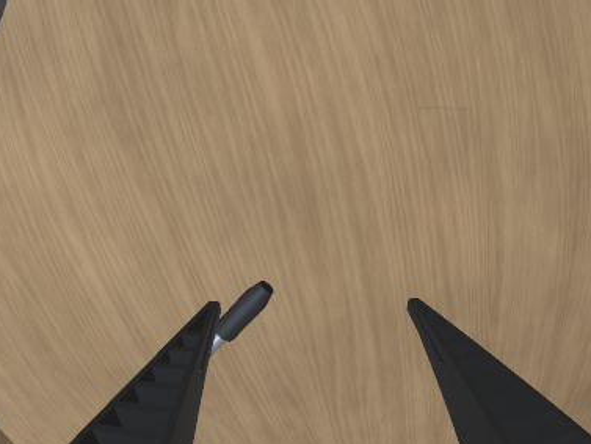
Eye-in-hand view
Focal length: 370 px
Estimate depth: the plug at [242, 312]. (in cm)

It's roughly 14 cm from the lens.

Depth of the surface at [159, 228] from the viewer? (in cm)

The camera is 14 cm from the surface at [159, 228].

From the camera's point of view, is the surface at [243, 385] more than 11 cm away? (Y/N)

Y

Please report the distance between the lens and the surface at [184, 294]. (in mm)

Roughly 146 mm from the viewpoint.

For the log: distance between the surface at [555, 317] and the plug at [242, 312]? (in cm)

Looks like 16 cm.

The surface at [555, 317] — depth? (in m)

0.16 m from the camera.

